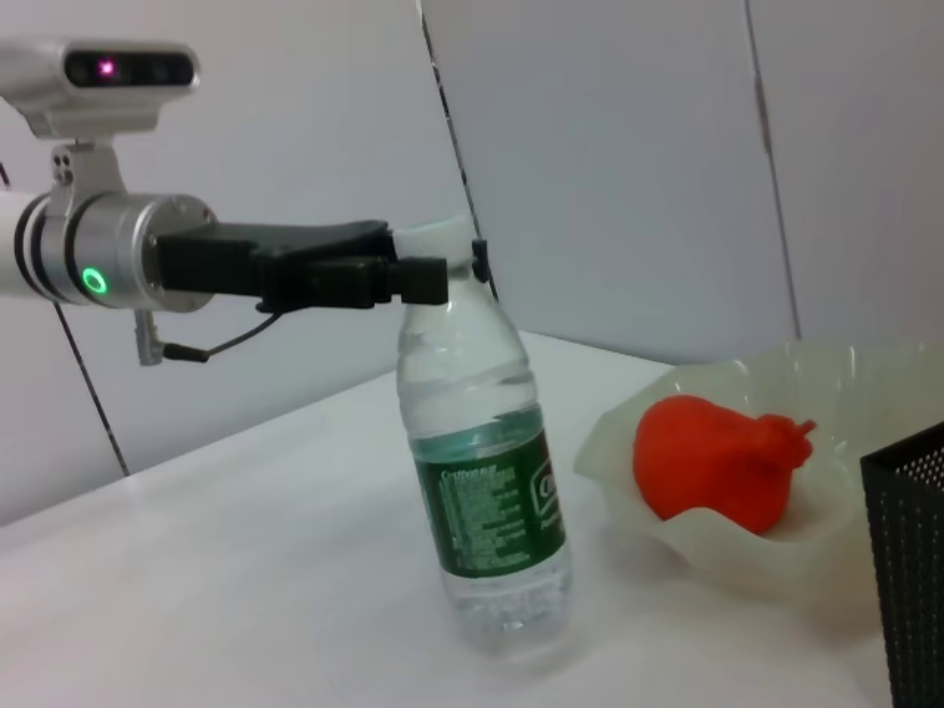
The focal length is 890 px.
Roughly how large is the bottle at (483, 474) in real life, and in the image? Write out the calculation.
Actual size ≈ 20.7 cm
Opposite edges: (433, 224), (516, 636)
Apparent size = √((516 − 433)² + (636 − 224)²) = 420 px
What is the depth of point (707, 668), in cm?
38.4
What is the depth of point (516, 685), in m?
0.40
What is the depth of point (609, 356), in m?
0.79
